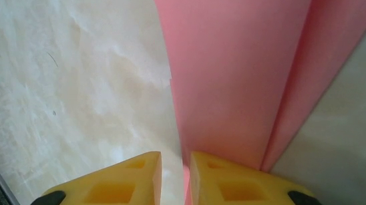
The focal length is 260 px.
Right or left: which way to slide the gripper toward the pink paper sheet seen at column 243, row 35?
right
